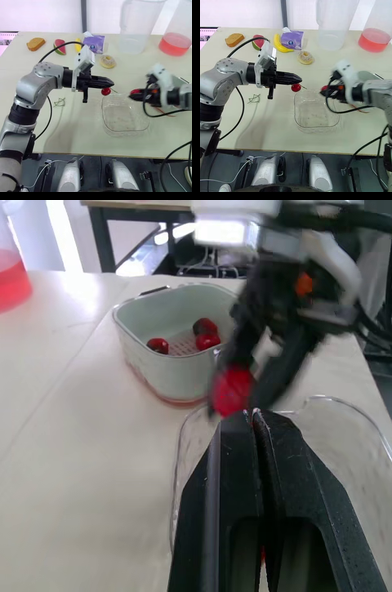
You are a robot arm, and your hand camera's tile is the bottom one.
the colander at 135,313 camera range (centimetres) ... 40.6
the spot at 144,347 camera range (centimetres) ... 31.6
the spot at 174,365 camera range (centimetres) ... 31.3
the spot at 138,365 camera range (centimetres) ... 35.8
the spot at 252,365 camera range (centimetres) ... 20.4
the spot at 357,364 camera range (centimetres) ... 40.6
